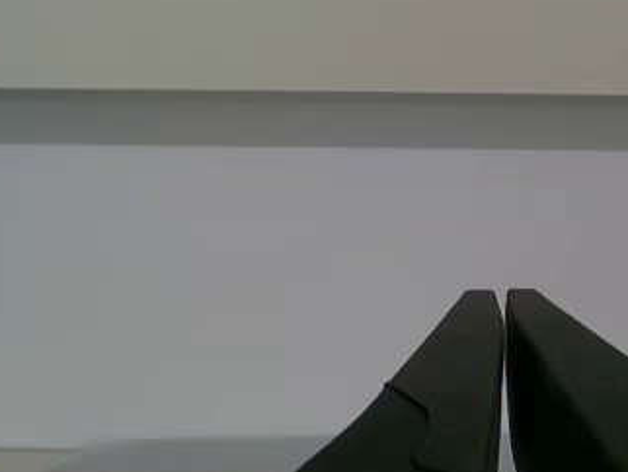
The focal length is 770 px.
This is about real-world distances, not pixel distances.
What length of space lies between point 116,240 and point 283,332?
137mm

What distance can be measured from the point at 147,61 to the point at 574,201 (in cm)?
29.7

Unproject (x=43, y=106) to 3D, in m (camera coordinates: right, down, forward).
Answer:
(-0.179, -0.088, 0.540)

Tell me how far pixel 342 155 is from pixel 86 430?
0.989 ft

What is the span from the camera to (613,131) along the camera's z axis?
499 millimetres

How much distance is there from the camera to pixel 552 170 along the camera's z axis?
515 mm

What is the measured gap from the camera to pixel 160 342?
1.968ft

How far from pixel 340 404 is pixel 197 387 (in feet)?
0.36

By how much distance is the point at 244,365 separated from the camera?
60.1 cm

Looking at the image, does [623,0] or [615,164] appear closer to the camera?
[623,0]

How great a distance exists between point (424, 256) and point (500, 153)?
0.09 meters

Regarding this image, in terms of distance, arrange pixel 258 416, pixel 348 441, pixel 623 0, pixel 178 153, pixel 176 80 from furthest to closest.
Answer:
pixel 258 416
pixel 178 153
pixel 176 80
pixel 623 0
pixel 348 441

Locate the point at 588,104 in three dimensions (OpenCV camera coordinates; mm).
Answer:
(184, -89, 495)

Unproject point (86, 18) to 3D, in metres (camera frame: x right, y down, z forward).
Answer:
(-0.131, -0.127, 0.463)

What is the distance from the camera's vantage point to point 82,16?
0.46 m

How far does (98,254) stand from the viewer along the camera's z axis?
1.898 ft

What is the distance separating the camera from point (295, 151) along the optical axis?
1.747 ft

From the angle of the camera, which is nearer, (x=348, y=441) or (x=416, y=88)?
(x=348, y=441)

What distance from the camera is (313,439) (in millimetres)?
616

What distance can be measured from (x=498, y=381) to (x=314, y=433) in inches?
22.06

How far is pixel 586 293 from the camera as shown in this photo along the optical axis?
1.796 ft

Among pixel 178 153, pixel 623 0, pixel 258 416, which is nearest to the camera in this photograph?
pixel 623 0
